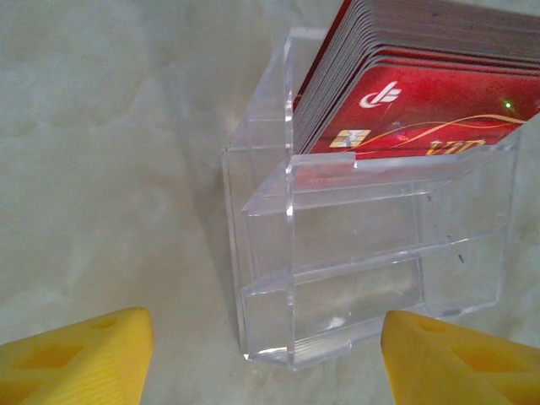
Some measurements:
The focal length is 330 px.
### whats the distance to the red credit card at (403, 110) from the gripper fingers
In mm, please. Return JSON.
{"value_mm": 73}

